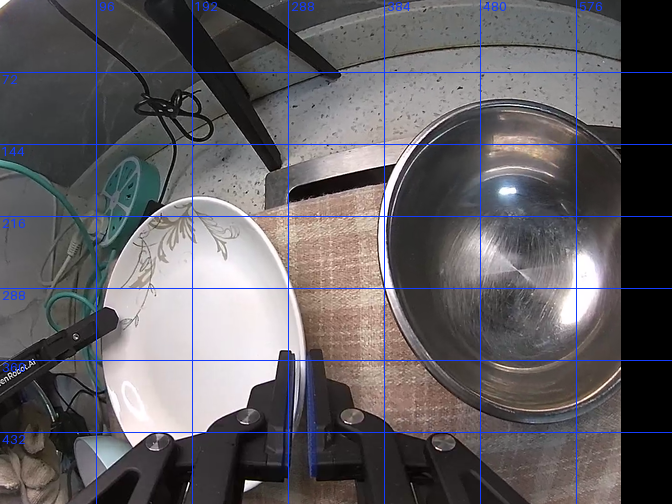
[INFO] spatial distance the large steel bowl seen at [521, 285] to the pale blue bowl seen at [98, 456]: 27.3 cm
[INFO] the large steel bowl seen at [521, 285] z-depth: 10.5 cm
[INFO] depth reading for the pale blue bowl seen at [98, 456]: 12.5 cm
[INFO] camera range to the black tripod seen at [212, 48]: 14.2 cm
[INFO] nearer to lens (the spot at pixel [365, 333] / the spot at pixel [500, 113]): The spot at pixel [500, 113]
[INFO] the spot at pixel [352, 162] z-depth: 20.1 cm
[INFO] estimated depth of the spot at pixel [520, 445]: 8.9 cm
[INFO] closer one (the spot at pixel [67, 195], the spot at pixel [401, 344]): The spot at pixel [401, 344]
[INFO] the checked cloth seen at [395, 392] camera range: 12.5 cm
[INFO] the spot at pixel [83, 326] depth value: 15.7 cm
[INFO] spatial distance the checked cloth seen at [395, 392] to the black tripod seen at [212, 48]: 21.9 cm
